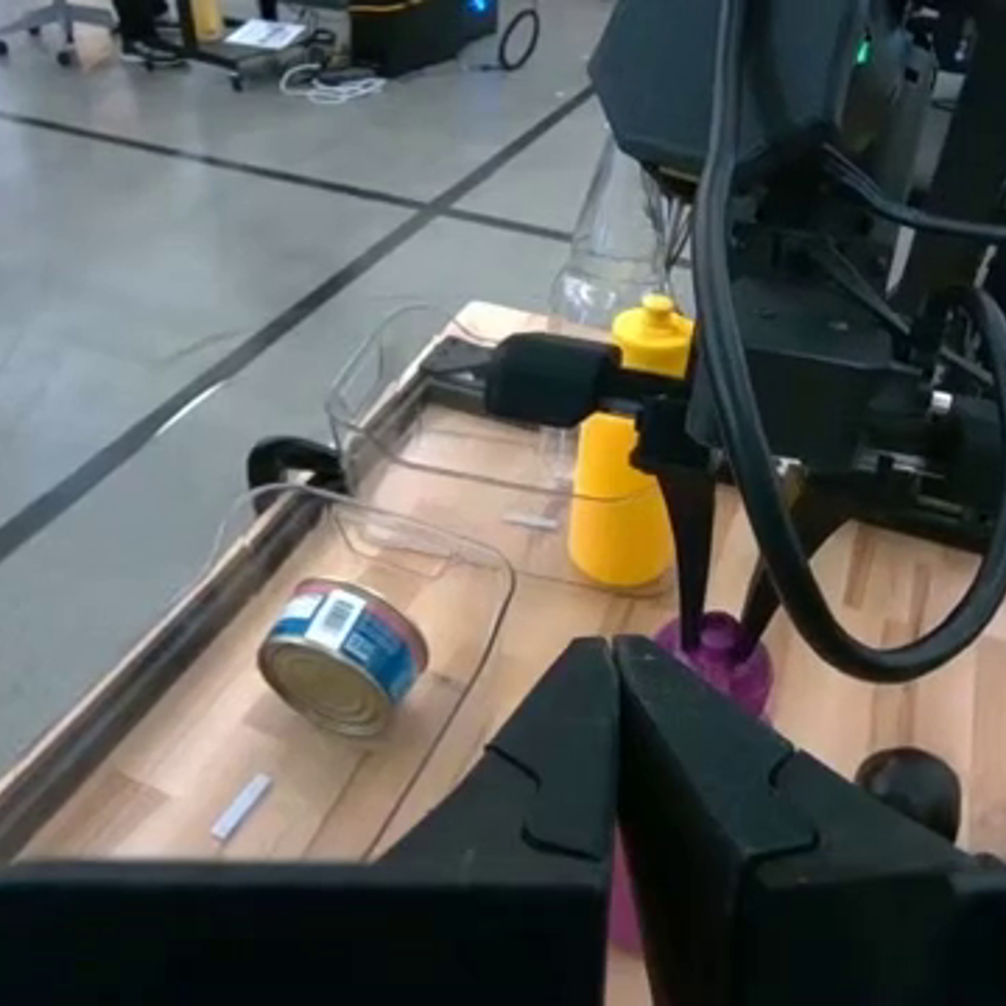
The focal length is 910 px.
How much jaw opening does the can at pixel [345, 652] require? Give it in cm.
8 cm.
